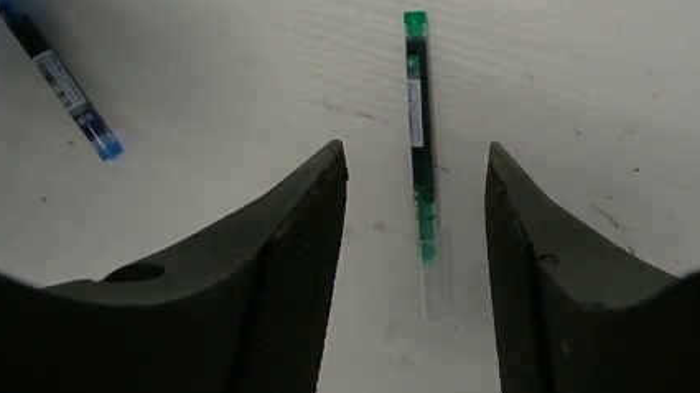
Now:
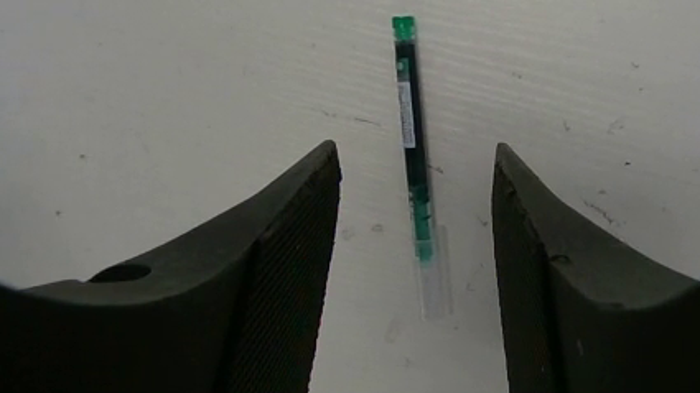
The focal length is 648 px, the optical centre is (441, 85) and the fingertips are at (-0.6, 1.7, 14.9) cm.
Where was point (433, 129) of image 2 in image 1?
[441, 128]
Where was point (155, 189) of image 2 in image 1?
[149, 179]
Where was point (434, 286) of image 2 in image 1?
[435, 286]
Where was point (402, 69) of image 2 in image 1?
[413, 67]
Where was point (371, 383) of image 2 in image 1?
[367, 380]
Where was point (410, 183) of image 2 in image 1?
[416, 182]
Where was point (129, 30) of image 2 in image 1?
[123, 13]
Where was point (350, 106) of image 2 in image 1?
[356, 101]
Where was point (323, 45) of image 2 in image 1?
[330, 37]
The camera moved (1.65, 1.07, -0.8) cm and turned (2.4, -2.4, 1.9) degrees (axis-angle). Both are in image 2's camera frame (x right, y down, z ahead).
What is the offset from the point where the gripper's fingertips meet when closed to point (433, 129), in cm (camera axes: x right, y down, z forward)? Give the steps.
Same point in image 1: (441, 128)
Lens distortion: small
With the camera's turn undone = (441, 128) rotated by (-2.4, 2.4, -1.9) degrees = (470, 155)
Parallax in x = 470 - 433 = 37 px
Pixels from centre = 470 - 441 = 29 px
Depth = (focal length × move right - pixels from centre × move ahead) / parallax = (648 × 1.65 - 29 × (-0.8)) / 37 = (1069.2 - (-23.2)) / 37 = 1092.4 / 37 = 29.5 cm
Right of the camera = (x - centre x) × depth / focal length = (433 - 441) × 29.5 / 648 = -0.4 cm
Down from the camera = (y - centre y) × depth / focal length = (129 - 85) × 29.5 / 648 = 2.0 cm
Offset = (right, down, depth) - fingertips = (-0.4, 2.0, 29.5) - (-0.6, 1.7, 14.9) = (0.2, 0.3, 14.6) cm
Between the fingers? no
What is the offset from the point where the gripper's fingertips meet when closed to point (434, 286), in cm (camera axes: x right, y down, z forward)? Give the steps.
Same point in image 1: (435, 286)
Lens distortion: small
With the camera's turn undone = (435, 286) rotated by (-2.4, 2.4, -1.9) degrees = (469, 316)
Parallax in x = 469 - 434 = 35 px
Pixels from centre = 469 - 441 = 28 px
Depth = (focal length × move right - pixels from centre × move ahead) / parallax = (648 × 1.65 - 28 × (-0.8)) / 35 = (1069.2 - (-22.4)) / 35 = 1091.6 / 35 = 31.2 cm
Right of the camera = (x - centre x) × depth / focal length = (434 - 441) × 31.2 / 648 = -0.3 cm
Down from the camera = (y - centre y) × depth / focal length = (286 - 85) × 31.2 / 648 = 9.7 cm
Offset = (right, down, depth) - fingertips = (-0.3, 9.7, 31.2) - (-0.6, 1.7, 14.9) = (0.3, 8.0, 16.3) cm
Between the fingers? no
